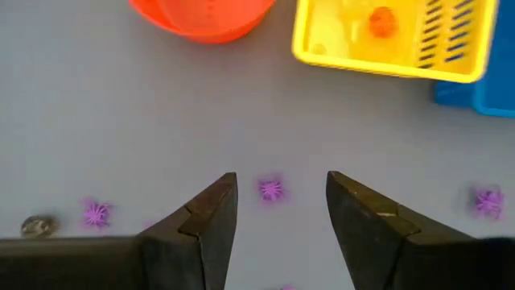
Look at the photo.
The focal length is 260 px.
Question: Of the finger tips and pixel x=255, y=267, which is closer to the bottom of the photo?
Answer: Pixel x=255, y=267

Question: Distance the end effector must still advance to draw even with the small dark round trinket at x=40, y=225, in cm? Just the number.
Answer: 7.6

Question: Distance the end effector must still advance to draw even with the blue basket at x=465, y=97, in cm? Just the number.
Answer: 7.0

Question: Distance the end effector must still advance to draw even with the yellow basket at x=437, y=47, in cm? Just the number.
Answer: 10.2

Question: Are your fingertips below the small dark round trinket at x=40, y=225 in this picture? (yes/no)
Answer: No

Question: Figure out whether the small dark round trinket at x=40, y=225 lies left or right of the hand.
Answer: left

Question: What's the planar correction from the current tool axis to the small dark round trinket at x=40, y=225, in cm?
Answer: left 18.4 / down 7.8

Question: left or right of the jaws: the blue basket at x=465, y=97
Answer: right

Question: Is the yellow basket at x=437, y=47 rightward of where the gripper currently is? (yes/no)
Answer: Yes

